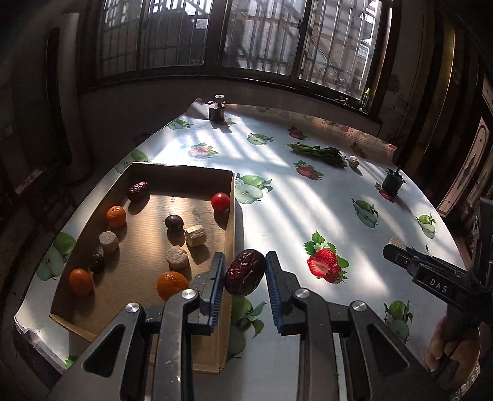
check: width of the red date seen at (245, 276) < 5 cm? yes
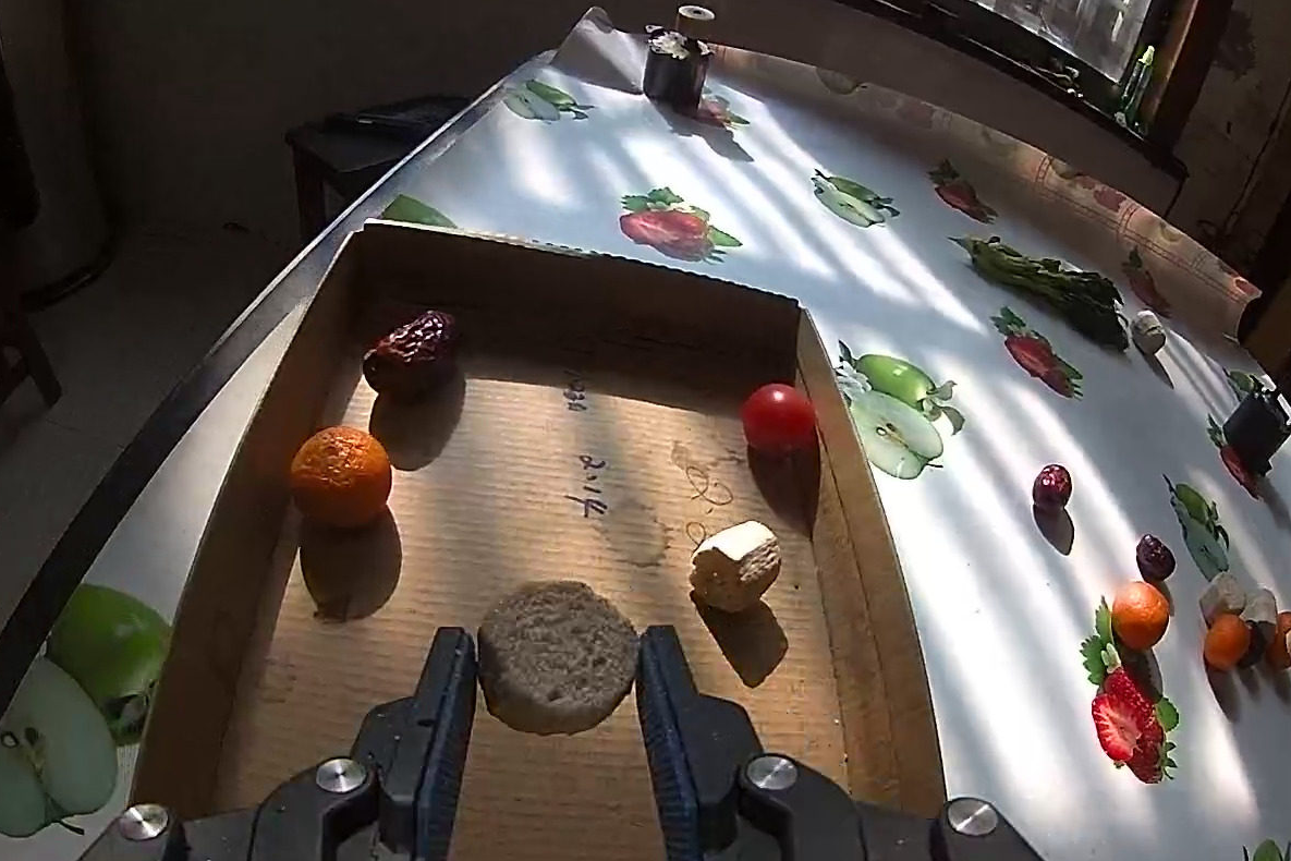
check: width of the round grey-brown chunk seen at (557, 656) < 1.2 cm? no
